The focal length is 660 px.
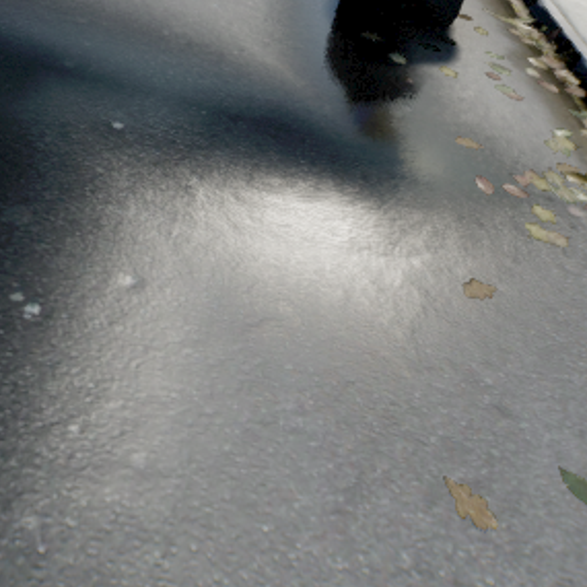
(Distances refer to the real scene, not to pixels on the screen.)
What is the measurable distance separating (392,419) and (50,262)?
4.47 ft

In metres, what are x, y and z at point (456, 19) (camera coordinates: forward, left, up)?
(5.51, -1.43, 2.42)

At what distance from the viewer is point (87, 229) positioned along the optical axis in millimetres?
2592

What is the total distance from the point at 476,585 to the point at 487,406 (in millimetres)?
669

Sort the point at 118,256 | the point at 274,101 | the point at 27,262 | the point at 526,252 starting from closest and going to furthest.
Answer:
the point at 27,262 < the point at 118,256 < the point at 526,252 < the point at 274,101

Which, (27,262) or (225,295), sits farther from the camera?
(225,295)

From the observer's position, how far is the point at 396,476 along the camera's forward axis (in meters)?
2.32

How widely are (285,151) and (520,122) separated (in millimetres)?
1962

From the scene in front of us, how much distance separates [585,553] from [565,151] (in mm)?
2734

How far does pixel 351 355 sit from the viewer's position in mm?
2598

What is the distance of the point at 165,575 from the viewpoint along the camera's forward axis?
6.22ft

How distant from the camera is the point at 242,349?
2.45 meters

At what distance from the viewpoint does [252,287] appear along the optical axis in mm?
2668

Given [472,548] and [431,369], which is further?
[431,369]

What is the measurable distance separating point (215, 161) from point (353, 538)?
177 centimetres

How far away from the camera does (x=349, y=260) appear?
2955mm

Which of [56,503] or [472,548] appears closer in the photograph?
[56,503]

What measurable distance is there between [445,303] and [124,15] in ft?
8.59

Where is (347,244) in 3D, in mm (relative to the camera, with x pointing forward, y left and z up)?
(3025, -240, 248)

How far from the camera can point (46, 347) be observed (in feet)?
7.23

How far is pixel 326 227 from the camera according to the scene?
10.0ft

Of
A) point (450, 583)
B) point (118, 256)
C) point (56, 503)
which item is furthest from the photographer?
point (118, 256)

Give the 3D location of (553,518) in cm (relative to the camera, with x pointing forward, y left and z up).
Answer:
(241, -85, -71)
